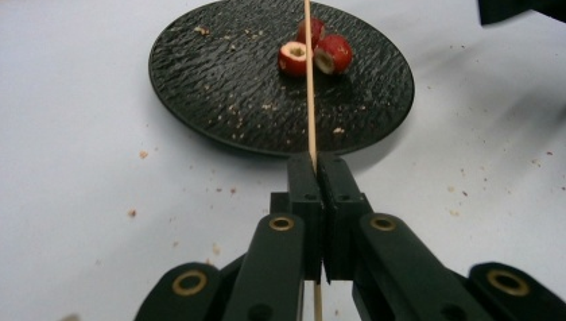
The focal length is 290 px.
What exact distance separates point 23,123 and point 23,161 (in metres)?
0.035

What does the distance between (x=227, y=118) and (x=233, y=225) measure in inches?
2.89

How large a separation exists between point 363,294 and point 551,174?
23.3cm

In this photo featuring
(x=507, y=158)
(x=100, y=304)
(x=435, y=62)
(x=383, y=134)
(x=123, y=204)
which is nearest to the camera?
(x=100, y=304)

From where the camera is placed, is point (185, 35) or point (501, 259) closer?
point (501, 259)

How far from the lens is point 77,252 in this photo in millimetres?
149

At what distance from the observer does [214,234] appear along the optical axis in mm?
163

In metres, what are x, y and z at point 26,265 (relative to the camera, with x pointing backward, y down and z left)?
(-0.143, 0.052, 0.127)

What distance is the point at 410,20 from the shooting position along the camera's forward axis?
34.7 centimetres

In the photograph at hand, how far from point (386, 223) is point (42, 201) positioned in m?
0.186

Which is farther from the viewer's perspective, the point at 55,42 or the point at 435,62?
the point at 435,62

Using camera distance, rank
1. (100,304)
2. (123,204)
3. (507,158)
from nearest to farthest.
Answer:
(100,304) < (123,204) < (507,158)

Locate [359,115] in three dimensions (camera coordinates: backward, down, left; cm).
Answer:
(-21.3, -3.3, -5.5)

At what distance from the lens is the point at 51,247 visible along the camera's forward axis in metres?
0.150

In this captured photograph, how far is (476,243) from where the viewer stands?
17.6 centimetres

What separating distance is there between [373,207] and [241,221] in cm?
8.3

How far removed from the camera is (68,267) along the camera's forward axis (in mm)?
145

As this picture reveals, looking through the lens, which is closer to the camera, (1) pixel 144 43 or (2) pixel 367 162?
(2) pixel 367 162

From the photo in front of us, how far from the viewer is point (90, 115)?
0.206 metres

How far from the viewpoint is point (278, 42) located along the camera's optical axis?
0.887ft

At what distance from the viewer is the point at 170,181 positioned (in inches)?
7.10

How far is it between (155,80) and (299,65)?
0.351ft

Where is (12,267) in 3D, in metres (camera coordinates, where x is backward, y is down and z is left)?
(-0.142, 0.052, 0.132)
